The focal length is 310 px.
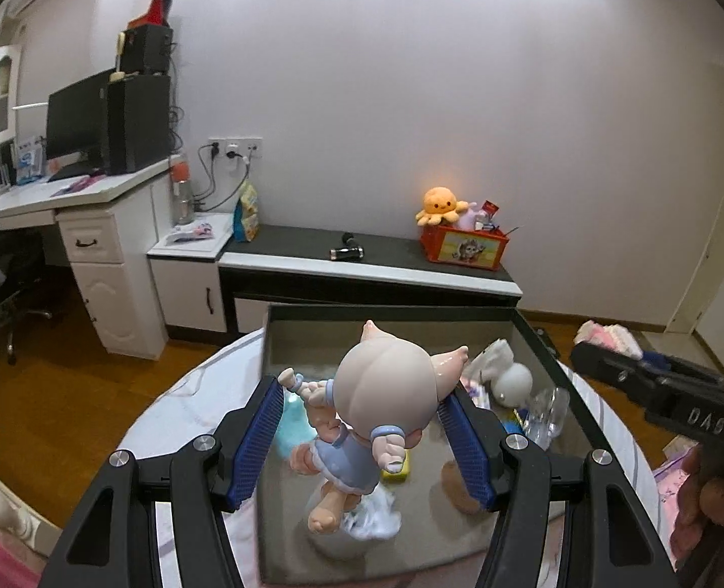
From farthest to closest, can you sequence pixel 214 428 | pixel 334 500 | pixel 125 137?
pixel 125 137
pixel 214 428
pixel 334 500

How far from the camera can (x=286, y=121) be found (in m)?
1.09

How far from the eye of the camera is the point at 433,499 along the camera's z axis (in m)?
0.20

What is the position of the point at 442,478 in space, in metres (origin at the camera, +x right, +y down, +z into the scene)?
(0.064, 0.144, 0.207)

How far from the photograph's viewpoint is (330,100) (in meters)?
1.05

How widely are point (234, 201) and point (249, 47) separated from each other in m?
0.69

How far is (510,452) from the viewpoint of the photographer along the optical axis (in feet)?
0.21

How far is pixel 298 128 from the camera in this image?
1.11 m

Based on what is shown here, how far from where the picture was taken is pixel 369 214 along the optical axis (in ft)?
4.37

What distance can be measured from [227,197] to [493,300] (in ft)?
3.93

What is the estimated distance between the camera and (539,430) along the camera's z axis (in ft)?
0.71

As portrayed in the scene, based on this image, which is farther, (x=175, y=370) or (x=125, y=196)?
(x=175, y=370)

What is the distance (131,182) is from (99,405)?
0.84 meters

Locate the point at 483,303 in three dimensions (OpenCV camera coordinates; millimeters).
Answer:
(479, 36, 1165)

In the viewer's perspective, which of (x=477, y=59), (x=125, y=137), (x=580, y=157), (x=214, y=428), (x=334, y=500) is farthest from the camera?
(x=580, y=157)

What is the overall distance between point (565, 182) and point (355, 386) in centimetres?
165.5

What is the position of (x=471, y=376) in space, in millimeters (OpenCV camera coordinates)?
(106, 79, 280)

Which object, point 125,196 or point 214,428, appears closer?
point 214,428

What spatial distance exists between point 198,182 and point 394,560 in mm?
1428

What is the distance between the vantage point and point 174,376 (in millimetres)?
1042

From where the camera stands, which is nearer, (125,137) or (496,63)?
(125,137)

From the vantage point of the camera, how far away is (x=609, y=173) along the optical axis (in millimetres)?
1200

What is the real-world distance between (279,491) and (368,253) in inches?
42.00
